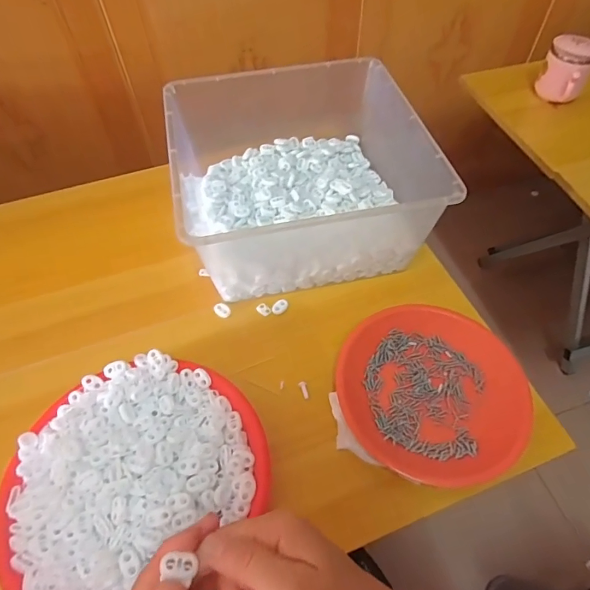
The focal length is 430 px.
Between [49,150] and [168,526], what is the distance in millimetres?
713

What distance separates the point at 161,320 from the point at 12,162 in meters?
0.49

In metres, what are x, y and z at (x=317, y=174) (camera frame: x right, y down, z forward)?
(0.032, -0.174, 0.616)

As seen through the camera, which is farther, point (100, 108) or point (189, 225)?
point (100, 108)

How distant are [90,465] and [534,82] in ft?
2.93

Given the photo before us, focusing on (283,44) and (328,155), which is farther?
(283,44)

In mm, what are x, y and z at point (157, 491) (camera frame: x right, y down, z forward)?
(-121, 173, 375)

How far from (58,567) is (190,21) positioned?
764mm

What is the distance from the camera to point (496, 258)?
42.62 inches

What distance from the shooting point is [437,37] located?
2.805ft

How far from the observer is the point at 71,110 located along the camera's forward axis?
2.468ft

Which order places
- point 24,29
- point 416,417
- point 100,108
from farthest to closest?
point 100,108, point 24,29, point 416,417

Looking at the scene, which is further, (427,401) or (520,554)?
(520,554)

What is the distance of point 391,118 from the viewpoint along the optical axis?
56.3cm

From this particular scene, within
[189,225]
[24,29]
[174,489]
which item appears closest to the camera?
[174,489]

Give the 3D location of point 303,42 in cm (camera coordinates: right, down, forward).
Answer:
(1.5, -46.1, 77.9)

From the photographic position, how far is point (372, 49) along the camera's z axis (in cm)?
81.7

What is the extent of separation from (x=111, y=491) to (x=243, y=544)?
0.17 m

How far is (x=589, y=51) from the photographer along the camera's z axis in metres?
0.67

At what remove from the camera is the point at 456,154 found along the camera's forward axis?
103.9 cm

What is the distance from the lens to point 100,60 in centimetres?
70.3

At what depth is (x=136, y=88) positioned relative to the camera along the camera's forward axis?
0.76m

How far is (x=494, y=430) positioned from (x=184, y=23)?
2.466ft
